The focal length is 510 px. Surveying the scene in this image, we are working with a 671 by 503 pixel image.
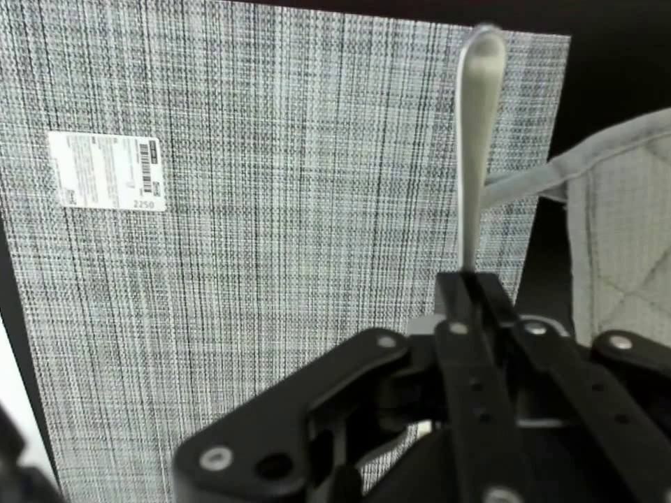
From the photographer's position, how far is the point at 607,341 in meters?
0.116

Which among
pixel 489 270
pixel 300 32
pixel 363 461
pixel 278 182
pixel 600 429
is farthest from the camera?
pixel 489 270

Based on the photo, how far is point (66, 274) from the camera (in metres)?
0.339

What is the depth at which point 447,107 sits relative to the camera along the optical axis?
0.970ft

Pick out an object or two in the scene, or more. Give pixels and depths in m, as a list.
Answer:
- fork (479, 112): 0.146 m

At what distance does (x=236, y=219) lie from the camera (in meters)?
0.324

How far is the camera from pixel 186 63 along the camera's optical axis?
0.287 m

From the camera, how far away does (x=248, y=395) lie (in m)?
0.381

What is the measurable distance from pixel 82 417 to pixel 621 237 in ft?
1.231

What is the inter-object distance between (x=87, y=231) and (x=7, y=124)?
7.1cm

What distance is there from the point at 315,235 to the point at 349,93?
0.090 metres

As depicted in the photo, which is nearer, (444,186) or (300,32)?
(300,32)

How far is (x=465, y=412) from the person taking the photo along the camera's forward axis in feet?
0.289

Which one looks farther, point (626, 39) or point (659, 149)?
point (626, 39)

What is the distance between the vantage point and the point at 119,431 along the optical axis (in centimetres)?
39.4

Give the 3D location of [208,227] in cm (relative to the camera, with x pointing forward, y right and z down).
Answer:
(32.6, -7.9, -1.5)

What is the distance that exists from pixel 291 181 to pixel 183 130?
2.66 inches

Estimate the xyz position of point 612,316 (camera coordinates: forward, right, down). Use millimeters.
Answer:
(223, 125, 29)
